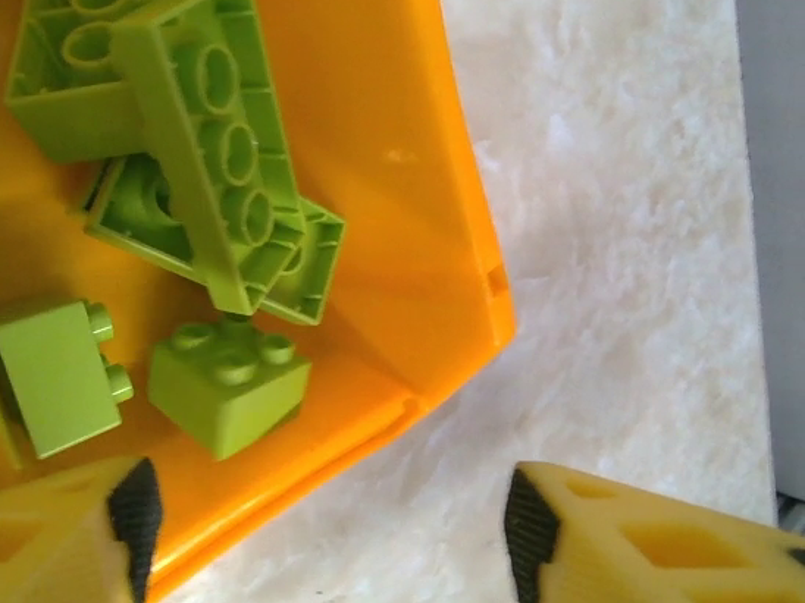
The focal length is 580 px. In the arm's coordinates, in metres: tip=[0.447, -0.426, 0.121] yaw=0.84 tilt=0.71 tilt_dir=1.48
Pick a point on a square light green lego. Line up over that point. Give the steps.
Square light green lego: pixel (228, 386)
Where the gripper would land: (186, 399)
Gap right in the picture ≈ 0.009 m
Gap up in the picture ≈ 0.004 m
Picture right, in the arm's axes = (cos(yaw), sin(yaw)) = (cos(0.84), sin(0.84)) = (0.667, 0.745)
Picture up, in the arm's axes = (-sin(yaw), cos(yaw)) = (-0.745, 0.667)
Move = gap right × picture right + gap up × picture up = 0.009 × (0.667, 0.745) + 0.004 × (-0.745, 0.667) = (0.003, 0.009) m
New position = tip + move = (0.447, -0.426) + (0.003, 0.009) = (0.450, -0.417) m
Distance to move = √(0.003² + 0.009²) = 0.009 m
Already lined up (within 0.02 m)? 0.009 < 0.02, so yes
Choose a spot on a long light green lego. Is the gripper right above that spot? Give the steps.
Long light green lego: pixel (210, 140)
Where the gripper would land: (186, 399)
Gap right in the picture ≈ -0.007 m (as if seen from straight overhead; perspective puts the point's pixel right of the landing spot)
Gap up in the picture ≈ 0.059 m
Picture right, in the arm's axes = (cos(yaw), sin(yaw)) = (cos(0.84), sin(0.84)) = (0.667, 0.745)
Picture up, in the arm's axes = (-sin(yaw), cos(yaw)) = (-0.745, 0.667)
Move = gap right × picture right + gap up × picture up = -0.007 × (0.667, 0.745) + 0.059 × (-0.745, 0.667) = (-0.049, 0.034) m
New position = tip + move = (0.447, -0.426) + (-0.049, 0.034) = (0.398, -0.392) m
Distance to move = √((-0.049)² + 0.034²) = 0.060 m
Lined up (within 0.02 m)? 0.060 ≥ 0.02, so no
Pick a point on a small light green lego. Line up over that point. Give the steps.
Small light green lego: pixel (49, 374)
Where the gripper would land: (186, 399)
Gap right in the picture ≈ -0.032 m
Gap up in the picture ≈ 0.010 m
Picture right, in the arm's axes = (cos(yaw), sin(yaw)) = (cos(0.84), sin(0.84)) = (0.667, 0.745)
Picture up, in the arm's axes = (-sin(yaw), cos(yaw)) = (-0.745, 0.667)
Move = gap right × picture right + gap up × picture up = -0.032 × (0.667, 0.745) + 0.010 × (-0.745, 0.667) = (-0.029, -0.017) m
New position = tip + move = (0.447, -0.426) + (-0.029, -0.017) = (0.418, -0.443) m
Distance to move = √((-0.029)² + (-0.017)²) = 0.034 m
Already lined up (within 0.02 m)? 0.034 ≥ 0.02, so no
